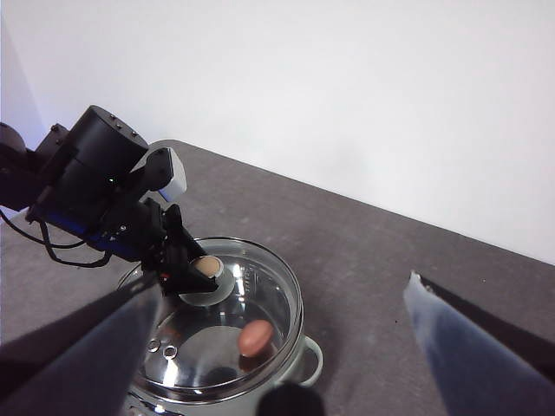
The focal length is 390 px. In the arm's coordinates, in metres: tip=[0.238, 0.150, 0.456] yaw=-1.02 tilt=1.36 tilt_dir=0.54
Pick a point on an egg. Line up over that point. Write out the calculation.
Egg: pixel (255, 338)
Spot straight below the gripper: below the image
Offset right in the image ≈ -0.015 m
Offset up in the image ≈ 0.234 m
Image right, in the arm's axes = (cos(yaw), sin(yaw)) = (cos(-1.02), sin(-1.02)) = (0.523, -0.852)
Image up, in the arm's axes = (-sin(yaw), cos(yaw)) = (0.852, 0.523)
Move = offset right × image right + offset up × image up = -0.015 × (0.523, -0.852) + 0.234 × (0.852, 0.523) = (0.192, 0.135) m
Target = tip + move = (0.238, 0.150) + (0.192, 0.135) = (0.430, 0.285) m
Distance to move = √(0.192² + 0.135²) = 0.235 m
Lined up to begin with (within 0.02 m)? 0.235 ≥ 0.02, so no
